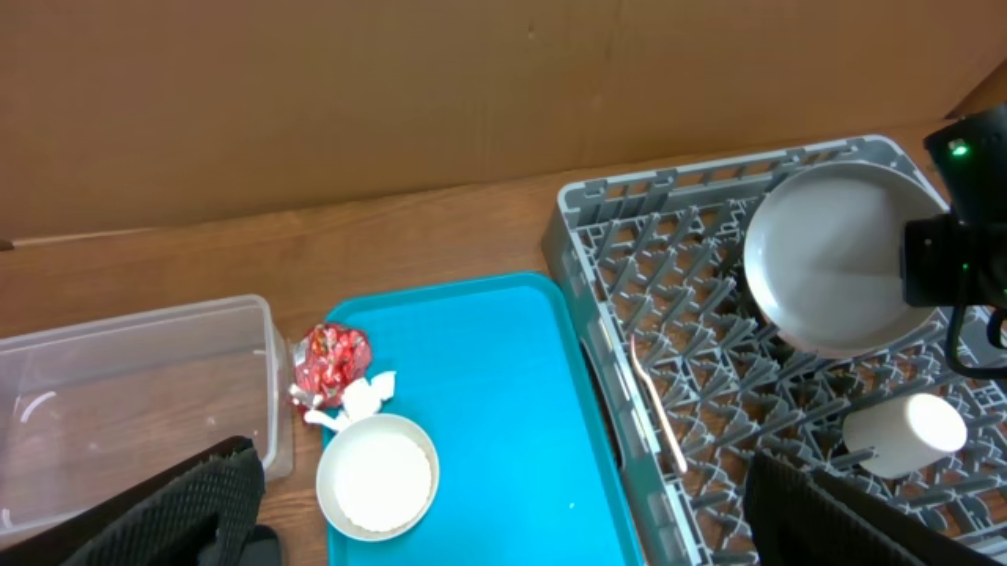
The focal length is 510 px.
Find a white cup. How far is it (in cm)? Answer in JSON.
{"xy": [914, 431], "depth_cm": 48.2}
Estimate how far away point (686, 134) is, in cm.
75.6
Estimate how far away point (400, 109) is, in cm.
60.6
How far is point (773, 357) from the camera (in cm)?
62.9
